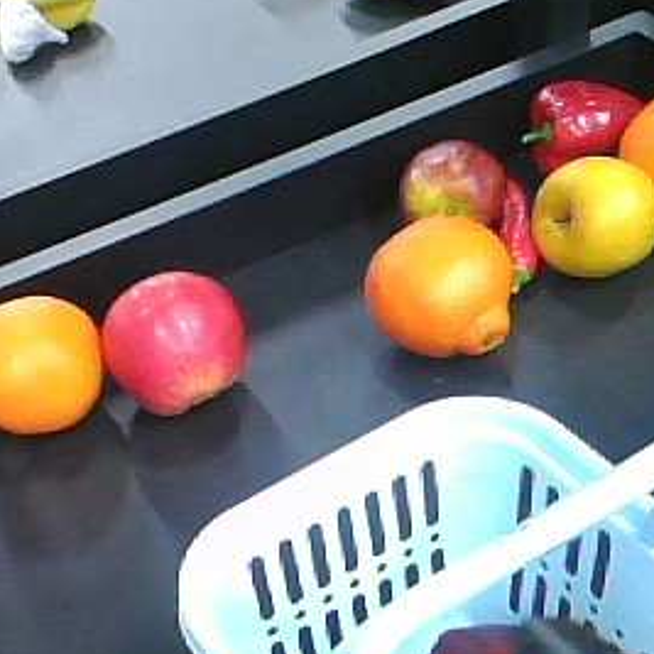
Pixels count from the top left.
Would rotating the camera to the right push the bright red apple further from the centre of view?
yes
Suppose the picture is rotated 270 degrees clockwise. Is the bright red apple then in the bottom or top half?
bottom
